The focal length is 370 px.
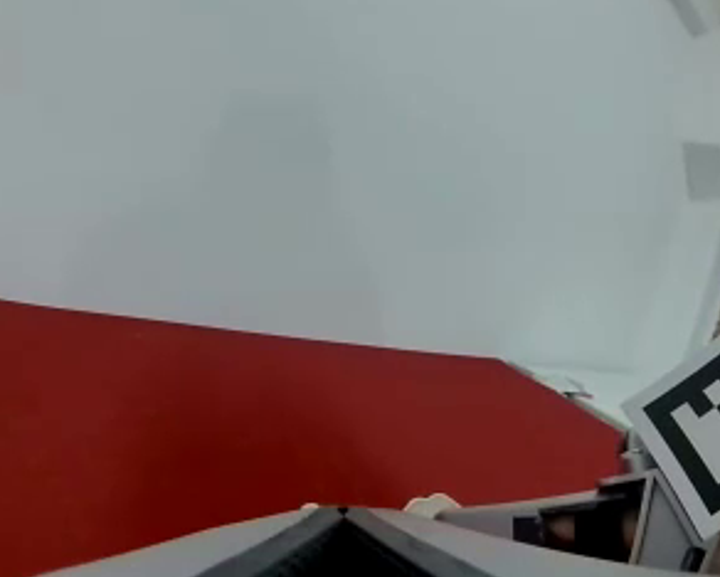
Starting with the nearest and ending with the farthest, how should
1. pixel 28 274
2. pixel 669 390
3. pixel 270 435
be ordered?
1. pixel 669 390
2. pixel 270 435
3. pixel 28 274

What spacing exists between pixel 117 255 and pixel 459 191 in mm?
642

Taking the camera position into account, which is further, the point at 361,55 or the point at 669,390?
the point at 361,55

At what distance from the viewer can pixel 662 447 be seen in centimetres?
11.8

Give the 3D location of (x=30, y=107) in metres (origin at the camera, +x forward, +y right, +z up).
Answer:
(0.416, -0.478, 0.284)

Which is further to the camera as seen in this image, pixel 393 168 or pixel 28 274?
pixel 393 168

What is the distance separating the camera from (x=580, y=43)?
81.9cm

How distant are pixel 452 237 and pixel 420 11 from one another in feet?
1.482

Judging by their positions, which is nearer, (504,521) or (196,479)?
(504,521)

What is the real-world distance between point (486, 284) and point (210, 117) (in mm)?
653

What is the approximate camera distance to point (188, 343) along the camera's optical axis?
50.7 centimetres

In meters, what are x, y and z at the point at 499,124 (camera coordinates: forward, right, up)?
(0.760, 0.299, 0.356)

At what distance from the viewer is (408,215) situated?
2.342 feet

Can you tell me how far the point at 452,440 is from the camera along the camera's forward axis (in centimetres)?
43.1

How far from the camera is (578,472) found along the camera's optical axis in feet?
1.375

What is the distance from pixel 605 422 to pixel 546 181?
1.846 ft

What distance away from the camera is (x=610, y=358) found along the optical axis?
3.823ft

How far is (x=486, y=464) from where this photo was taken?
393 millimetres

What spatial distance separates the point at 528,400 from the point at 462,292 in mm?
271

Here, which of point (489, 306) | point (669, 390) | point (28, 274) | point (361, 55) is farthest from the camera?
point (489, 306)

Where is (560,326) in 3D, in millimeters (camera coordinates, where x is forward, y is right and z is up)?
(994, 573, -100)

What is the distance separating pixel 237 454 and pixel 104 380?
0.180 meters

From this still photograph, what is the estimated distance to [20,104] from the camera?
40.8 centimetres
